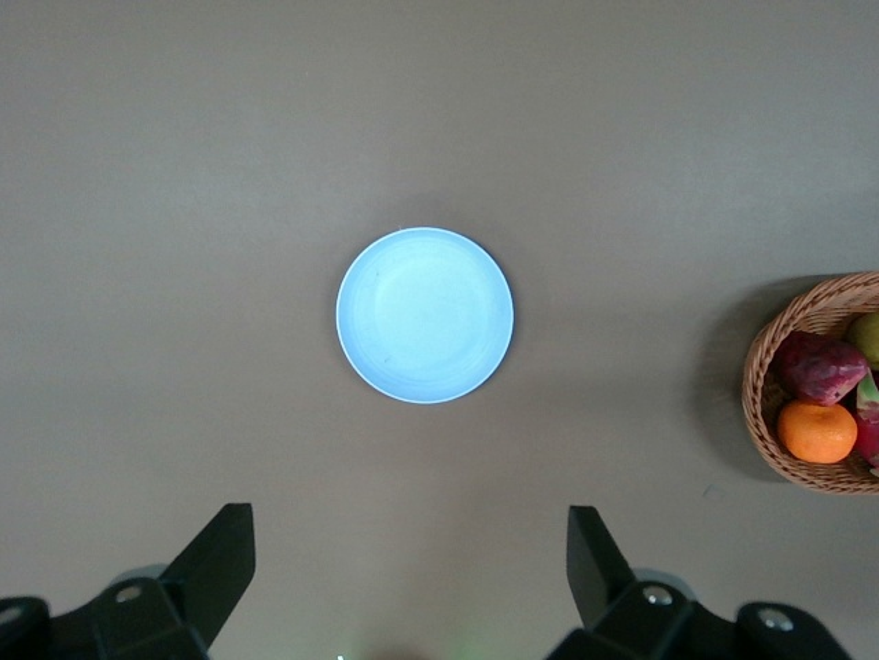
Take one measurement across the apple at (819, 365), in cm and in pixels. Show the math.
True size ≈ 6.9 cm
Opposite edges: (809, 400), (828, 337)
Apparent size = √((828 − 809)² + (400 − 337)²) = 66 px
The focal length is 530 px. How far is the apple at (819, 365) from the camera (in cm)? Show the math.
Depth = focal length × true size ÷ apparent size = 530 × 6.9 ÷ 66 = 55.4 cm
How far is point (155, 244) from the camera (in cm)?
61.5
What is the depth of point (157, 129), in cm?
59.3
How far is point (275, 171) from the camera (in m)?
0.599
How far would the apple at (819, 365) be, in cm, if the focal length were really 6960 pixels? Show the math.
Depth = focal length × true size ÷ apparent size = 6960 × 6.9 ÷ 66 = 727.6 cm
